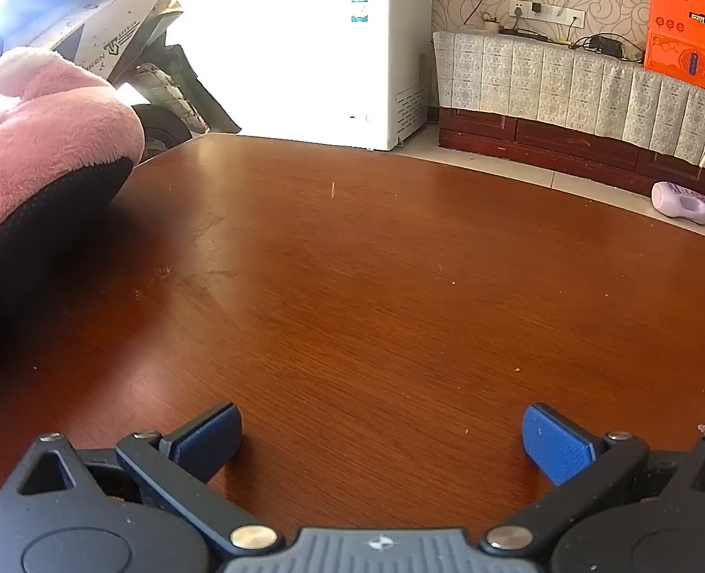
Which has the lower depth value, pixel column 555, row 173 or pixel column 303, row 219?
Pixel column 303, row 219
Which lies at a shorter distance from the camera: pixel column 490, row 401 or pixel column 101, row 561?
Pixel column 101, row 561
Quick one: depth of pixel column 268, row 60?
Around 1666 millimetres
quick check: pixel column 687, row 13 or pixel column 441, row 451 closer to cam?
Pixel column 441, row 451
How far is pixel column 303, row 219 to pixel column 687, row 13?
Around 1637 millimetres
